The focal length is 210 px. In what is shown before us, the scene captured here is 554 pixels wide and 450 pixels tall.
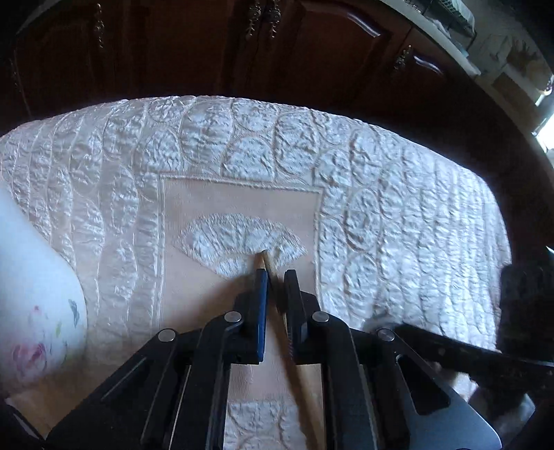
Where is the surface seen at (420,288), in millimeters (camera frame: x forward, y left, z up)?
(151, -129, -55)

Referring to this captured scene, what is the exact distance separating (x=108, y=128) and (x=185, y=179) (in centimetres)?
6.7

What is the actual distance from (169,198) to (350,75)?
0.637m

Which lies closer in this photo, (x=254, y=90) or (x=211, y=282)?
(x=211, y=282)

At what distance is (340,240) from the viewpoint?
0.459 feet

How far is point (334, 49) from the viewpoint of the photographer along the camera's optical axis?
1.341ft

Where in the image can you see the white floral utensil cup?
[34,294]

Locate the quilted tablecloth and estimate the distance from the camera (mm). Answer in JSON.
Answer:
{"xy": [381, 194], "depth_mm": 147}

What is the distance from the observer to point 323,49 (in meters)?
0.410

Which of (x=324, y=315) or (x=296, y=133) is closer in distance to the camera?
(x=324, y=315)

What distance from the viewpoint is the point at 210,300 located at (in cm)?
11.0

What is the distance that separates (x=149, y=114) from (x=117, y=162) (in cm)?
3.6

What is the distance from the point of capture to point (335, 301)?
0.429 feet

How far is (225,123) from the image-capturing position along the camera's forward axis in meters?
0.116

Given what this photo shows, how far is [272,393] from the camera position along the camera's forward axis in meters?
0.094

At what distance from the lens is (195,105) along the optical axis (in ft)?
0.367

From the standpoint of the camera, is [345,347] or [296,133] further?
[296,133]

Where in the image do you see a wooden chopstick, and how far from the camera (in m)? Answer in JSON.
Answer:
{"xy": [265, 260], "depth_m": 0.126}

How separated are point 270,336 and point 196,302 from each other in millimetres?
46

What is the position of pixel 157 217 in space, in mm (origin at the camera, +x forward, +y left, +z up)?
(116, 71, 6)
